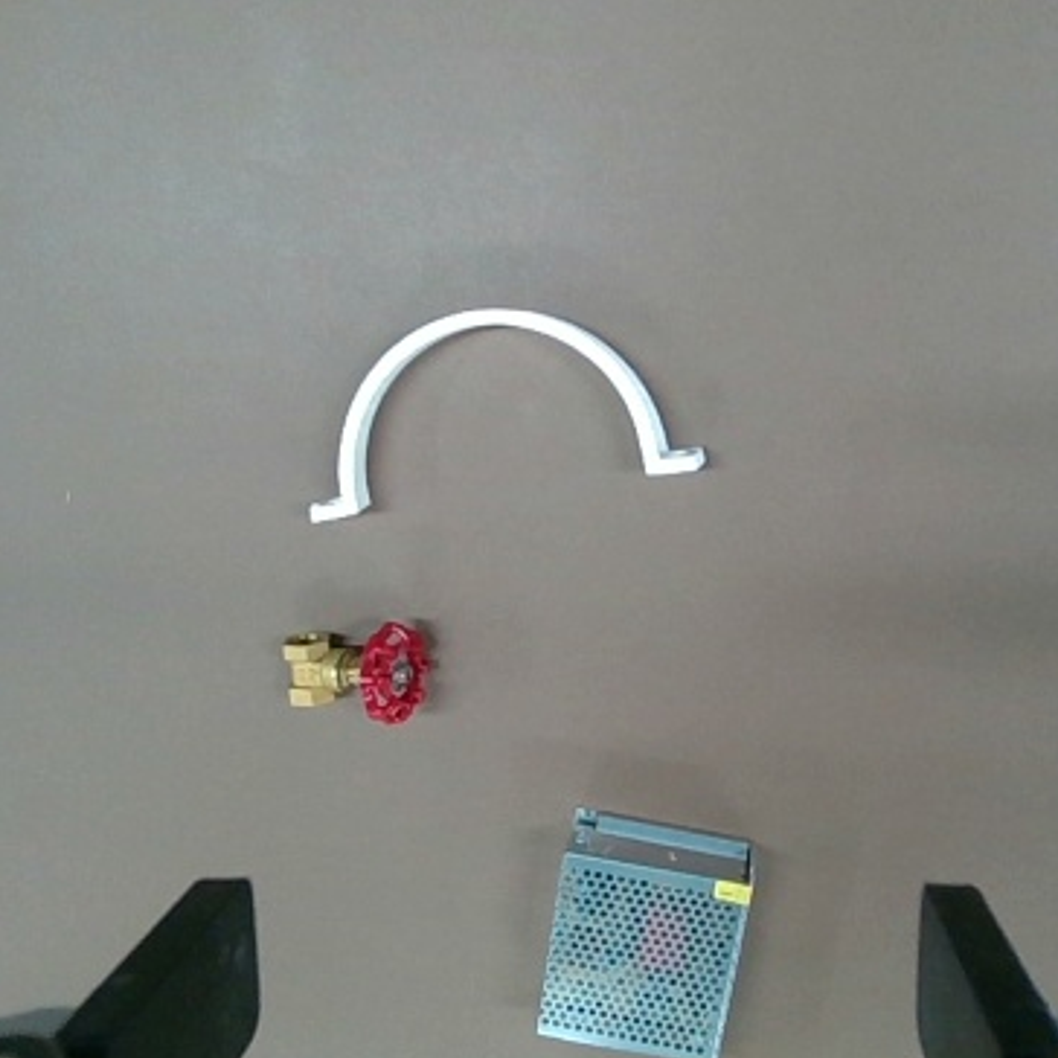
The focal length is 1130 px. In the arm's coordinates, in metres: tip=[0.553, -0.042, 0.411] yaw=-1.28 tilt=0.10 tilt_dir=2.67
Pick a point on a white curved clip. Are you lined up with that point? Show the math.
White curved clip: at (353, 443)
Spot straight below the gripper: (694, 511)
Gap right in the image ~ -0.169 m
Gap up in the image ~ 0.039 m
Image right, in the arm's axes = (cos(yaw), sin(yaw)) = (cos(-1.28), sin(-1.28)) = (0.287, -0.958)
Image up, in the arm's axes = (-sin(yaw), cos(yaw)) = (0.958, 0.287)
Move = gap right * image right + gap up * image up = -0.169 * (0.287, -0.958) + 0.039 * (0.958, 0.287) = (-0.011, 0.173) m
New position = tip + move = (0.553, -0.042) + (-0.011, 0.173) = (0.542, 0.131) m
Distance to move = sqrt((-0.011)**2 + 0.173**2) = 0.173 m
Lined up (within 0.02 m)? 0.173 >= 0.02, so no
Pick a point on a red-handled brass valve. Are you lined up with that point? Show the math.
Red-handled brass valve: at (388, 667)
Spot straight below the gripper: (694, 511)
Gap right in the image ~ -0.153 m
Gap up in the image ~ -0.073 m
Image right, in the arm's axes = (cos(yaw), sin(yaw)) = (cos(-1.28), sin(-1.28)) = (0.287, -0.958)
Image up, in the arm's axes = (-sin(yaw), cos(yaw)) = (0.958, 0.287)
Move = gap right * image right + gap up * image up = -0.153 * (0.287, -0.958) + (-0.073) * (0.958, 0.287) = (-0.114, 0.126) m
New position = tip + move = (0.553, -0.042) + (-0.114, 0.126) = (0.439, 0.084) m
Distance to move = sqrt((-0.114)**2 + 0.126**2) = 0.170 m
Lined up (within 0.02 m)? 0.170 >= 0.02, so no
